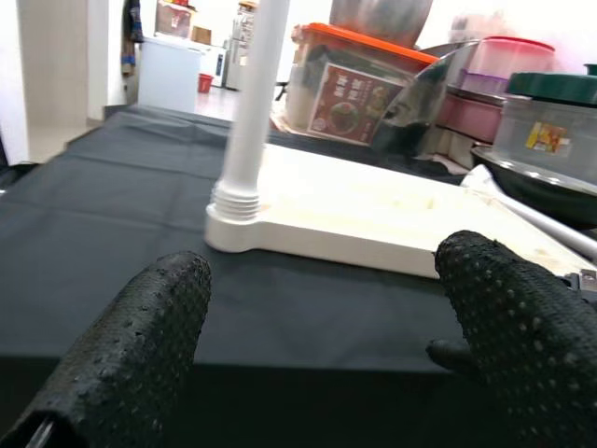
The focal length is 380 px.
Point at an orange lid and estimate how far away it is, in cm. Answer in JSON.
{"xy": [337, 32], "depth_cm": 97.4}
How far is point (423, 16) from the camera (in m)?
1.09
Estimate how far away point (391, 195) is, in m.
0.62
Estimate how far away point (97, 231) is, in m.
0.36
